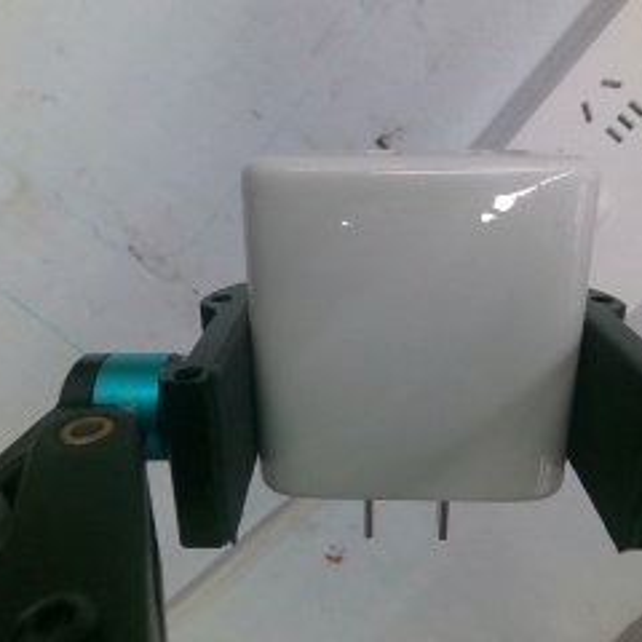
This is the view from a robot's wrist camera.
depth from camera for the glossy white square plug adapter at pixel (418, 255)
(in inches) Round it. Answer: about 3 inches
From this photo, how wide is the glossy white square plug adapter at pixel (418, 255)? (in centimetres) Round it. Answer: about 5 centimetres
